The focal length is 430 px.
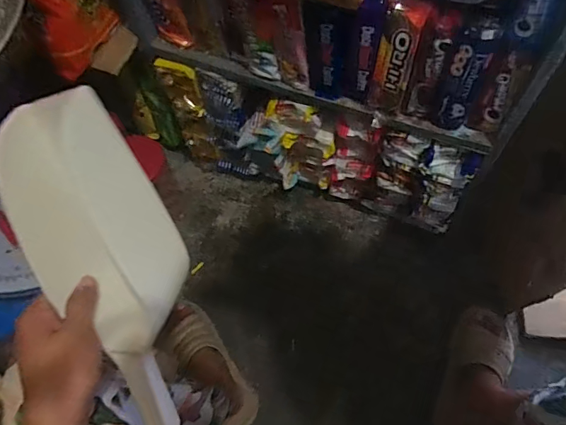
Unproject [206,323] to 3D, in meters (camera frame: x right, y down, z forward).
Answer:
(-0.136, 0.203, 0.792)

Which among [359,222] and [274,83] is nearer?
[274,83]

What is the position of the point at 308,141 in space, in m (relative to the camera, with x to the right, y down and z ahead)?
(0.045, -0.121, 0.750)

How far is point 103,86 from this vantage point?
27.92 inches

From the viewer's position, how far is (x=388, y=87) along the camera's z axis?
1.867 feet

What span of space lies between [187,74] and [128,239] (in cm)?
45.1

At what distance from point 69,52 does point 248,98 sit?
25.8 cm

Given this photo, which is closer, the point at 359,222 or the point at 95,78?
the point at 95,78

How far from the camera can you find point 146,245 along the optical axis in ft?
1.02

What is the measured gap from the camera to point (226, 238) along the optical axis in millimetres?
907

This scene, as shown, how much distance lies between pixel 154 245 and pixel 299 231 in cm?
59.6

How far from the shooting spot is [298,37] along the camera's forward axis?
560mm

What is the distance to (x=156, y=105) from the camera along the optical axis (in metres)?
0.85

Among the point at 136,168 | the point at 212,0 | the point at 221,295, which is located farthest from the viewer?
the point at 221,295

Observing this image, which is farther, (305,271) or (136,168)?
(305,271)

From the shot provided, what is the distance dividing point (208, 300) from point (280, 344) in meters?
0.16

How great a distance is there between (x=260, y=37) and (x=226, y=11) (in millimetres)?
52

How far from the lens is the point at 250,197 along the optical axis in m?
0.92

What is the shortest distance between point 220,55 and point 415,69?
0.964 feet

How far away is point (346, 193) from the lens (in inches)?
33.89

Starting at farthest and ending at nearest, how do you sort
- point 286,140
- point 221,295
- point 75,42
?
point 221,295 → point 286,140 → point 75,42

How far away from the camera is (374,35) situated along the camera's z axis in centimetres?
52.1

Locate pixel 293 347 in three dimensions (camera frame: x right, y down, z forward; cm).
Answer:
(2.2, 25.4, 80.5)
